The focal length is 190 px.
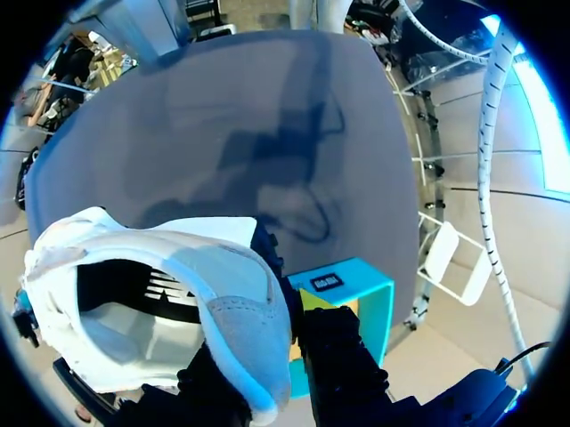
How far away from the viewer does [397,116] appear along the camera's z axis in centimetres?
40.3

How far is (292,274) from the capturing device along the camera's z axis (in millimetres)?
405

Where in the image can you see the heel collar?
[241, 329]

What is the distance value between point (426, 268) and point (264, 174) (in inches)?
47.11

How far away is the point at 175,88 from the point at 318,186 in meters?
0.410

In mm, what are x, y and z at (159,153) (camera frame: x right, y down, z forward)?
(-268, -140, 327)

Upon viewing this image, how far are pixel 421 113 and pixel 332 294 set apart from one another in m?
1.919

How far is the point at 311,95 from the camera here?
1.188 ft

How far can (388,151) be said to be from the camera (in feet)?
1.339

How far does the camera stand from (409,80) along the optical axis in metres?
1.174

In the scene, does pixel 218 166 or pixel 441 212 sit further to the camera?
pixel 441 212

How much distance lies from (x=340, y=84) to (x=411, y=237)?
0.456 m

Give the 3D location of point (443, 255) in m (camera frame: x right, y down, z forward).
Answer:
(1.122, 0.267, 0.952)

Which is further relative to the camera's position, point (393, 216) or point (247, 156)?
point (393, 216)

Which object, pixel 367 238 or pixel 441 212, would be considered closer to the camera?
pixel 367 238

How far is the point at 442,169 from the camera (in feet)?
4.055

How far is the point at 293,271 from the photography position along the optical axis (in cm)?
40.5

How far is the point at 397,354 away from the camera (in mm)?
1441
